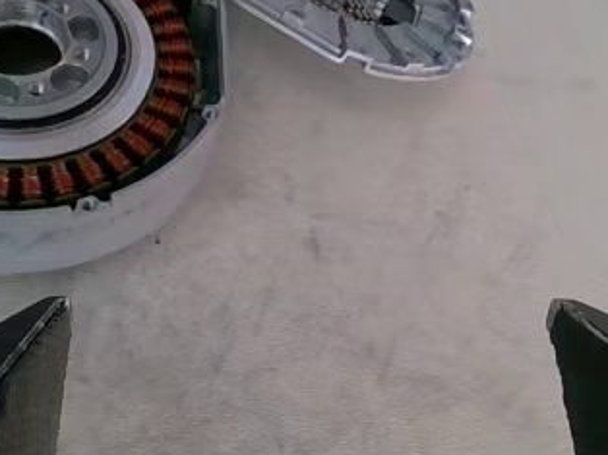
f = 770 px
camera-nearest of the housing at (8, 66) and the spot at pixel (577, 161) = the housing at (8, 66)
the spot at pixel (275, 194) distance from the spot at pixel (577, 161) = 8.7 centimetres
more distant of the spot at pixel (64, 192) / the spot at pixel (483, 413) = the spot at pixel (483, 413)
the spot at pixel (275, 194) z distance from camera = 17.9 centimetres
